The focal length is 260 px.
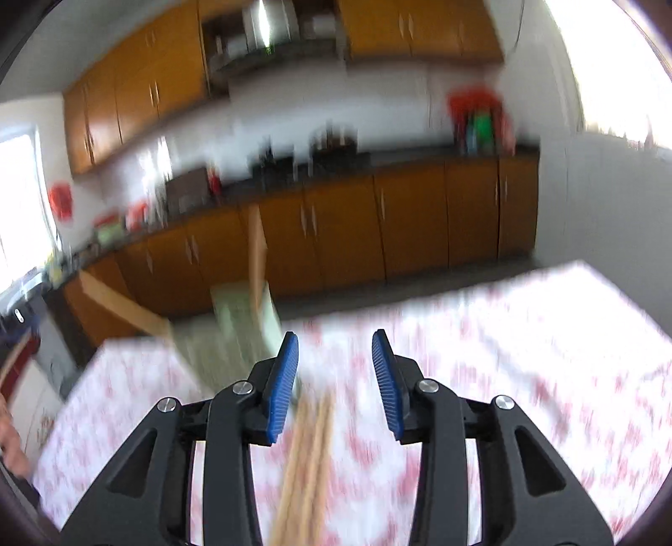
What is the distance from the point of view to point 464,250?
147.2 centimetres

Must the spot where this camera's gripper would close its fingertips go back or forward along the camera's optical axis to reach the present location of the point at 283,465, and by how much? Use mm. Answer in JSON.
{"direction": "forward", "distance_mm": 96}

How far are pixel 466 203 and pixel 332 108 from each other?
3.657 feet

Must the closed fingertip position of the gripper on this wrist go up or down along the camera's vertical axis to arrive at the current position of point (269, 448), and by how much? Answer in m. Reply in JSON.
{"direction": "down", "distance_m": 0.169}

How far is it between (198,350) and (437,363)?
30.4cm

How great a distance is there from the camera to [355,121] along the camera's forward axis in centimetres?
161.0

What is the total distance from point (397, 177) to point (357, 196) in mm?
239

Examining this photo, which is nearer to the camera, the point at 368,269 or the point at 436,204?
the point at 436,204

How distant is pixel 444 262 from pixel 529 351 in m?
1.295

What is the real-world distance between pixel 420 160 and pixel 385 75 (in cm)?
83.2

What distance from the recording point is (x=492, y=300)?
0.407m

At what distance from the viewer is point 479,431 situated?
0.060m

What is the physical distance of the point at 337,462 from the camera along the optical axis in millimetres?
223

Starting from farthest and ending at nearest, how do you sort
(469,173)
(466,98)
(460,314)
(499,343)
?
(466,98)
(469,173)
(460,314)
(499,343)

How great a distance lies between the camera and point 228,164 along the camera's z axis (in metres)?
1.713

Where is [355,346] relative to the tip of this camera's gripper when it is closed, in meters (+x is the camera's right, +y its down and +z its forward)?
(0.029, 0.075, 0.254)

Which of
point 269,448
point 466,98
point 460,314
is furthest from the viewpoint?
point 466,98

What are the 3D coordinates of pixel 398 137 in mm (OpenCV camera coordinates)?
(458, -983, 1661)

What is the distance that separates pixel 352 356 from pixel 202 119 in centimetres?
203.8

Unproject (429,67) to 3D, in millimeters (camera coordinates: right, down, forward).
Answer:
(679, -1489, 1345)

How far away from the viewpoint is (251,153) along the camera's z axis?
1.690m

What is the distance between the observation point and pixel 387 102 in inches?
60.68

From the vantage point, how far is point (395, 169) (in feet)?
4.117

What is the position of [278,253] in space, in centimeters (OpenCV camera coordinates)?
(-32.3, -11.5, 145.2)

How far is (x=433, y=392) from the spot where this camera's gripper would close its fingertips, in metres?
0.065

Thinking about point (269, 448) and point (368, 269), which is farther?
point (368, 269)

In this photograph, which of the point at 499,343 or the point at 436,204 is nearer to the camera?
the point at 499,343
